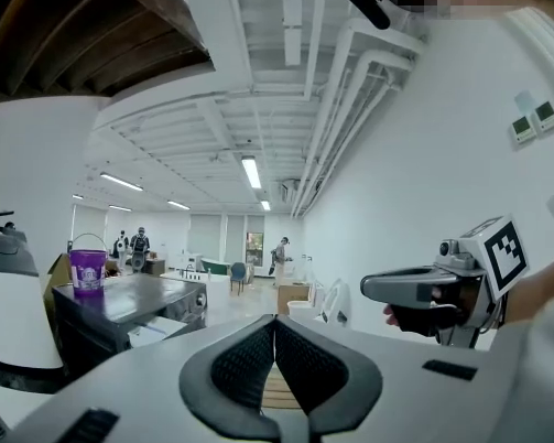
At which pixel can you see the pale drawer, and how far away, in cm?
(164, 331), 39.5 cm

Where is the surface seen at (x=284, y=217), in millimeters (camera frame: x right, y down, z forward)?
(213, -107, 4564)

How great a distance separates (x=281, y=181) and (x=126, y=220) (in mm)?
4999

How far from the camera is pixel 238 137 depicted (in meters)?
2.265

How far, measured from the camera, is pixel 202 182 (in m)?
3.908

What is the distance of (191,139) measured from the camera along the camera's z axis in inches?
87.89

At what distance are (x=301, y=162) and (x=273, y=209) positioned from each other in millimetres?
1867

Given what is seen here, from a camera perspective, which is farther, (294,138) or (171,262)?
(171,262)

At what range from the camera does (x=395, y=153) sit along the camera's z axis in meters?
1.047

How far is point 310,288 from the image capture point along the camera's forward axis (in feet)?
9.602

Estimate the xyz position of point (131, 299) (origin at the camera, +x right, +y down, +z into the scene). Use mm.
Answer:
(-570, 298, 480)

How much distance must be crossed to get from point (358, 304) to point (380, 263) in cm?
56.0

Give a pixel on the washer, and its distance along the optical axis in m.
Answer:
(130, 304), 0.430 m

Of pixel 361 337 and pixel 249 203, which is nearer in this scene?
pixel 361 337

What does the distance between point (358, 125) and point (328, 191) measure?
1526mm

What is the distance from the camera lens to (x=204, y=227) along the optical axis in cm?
458.3

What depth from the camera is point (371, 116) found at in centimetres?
135.7

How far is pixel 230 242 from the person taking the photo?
448.0cm

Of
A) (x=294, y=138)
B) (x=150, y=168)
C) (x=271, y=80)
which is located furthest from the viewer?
(x=150, y=168)
